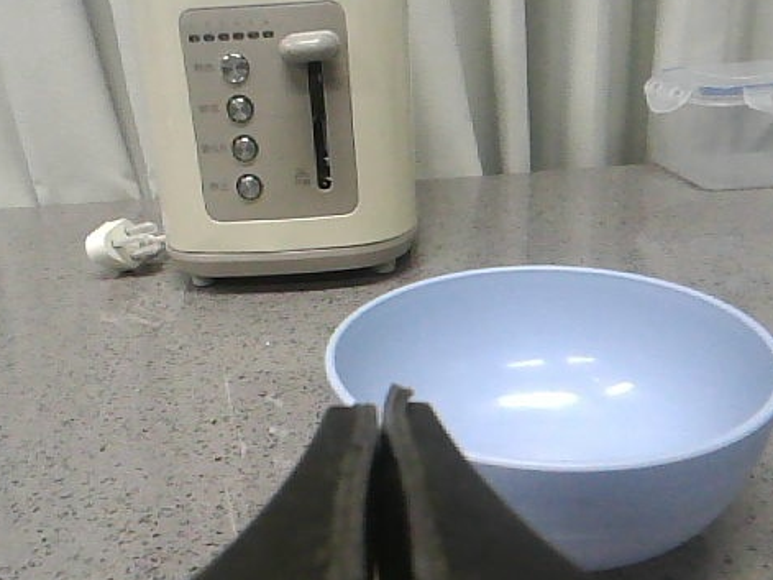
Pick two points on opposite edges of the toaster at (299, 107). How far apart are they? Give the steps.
Actual size ≈ 14.1 cm
Edges: (147, 117), (409, 101)
Apparent size = √((409 - 147)² + (117 - 101)²) = 262 px
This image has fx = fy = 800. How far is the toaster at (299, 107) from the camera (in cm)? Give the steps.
Depth = focal length × actual size / apparent size = 800 × 14.1 / 262 = 43.1 cm
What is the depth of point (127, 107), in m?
0.673
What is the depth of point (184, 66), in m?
0.413
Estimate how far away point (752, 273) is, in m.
0.443
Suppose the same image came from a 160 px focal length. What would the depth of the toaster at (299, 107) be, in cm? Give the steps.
Depth = focal length × actual size / apparent size = 160 × 14.1 / 262 = 8.6 cm
